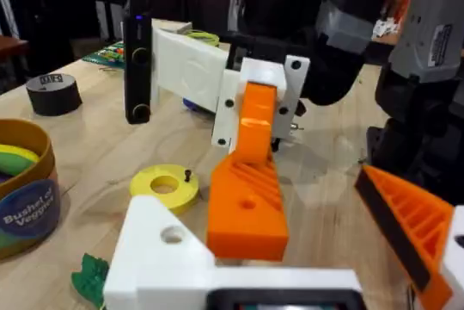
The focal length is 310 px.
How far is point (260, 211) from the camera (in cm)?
15.3
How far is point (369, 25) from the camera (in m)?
0.316
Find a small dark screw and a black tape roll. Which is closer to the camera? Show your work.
Small dark screw: pixel (186, 171), depth: about 41.3 cm
Black tape roll: pixel (53, 91), depth: about 55.0 cm
Comparison: 41.3 < 55.0
Closer: small dark screw
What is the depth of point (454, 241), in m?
0.139
